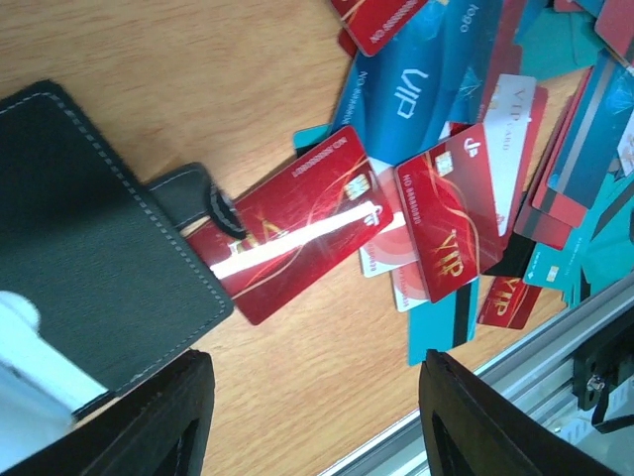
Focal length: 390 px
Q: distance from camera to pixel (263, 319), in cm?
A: It's roughly 17.8 centimeters from the lens.
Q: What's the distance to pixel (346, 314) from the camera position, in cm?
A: Its depth is about 20.0 centimeters.
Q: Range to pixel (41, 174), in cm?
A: Pixel (41, 174) sits about 12.0 centimeters away.
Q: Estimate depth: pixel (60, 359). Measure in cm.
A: It's 13.9 centimeters away.
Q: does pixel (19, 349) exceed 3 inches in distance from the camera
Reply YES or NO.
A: YES
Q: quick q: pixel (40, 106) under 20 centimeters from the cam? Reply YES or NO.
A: YES
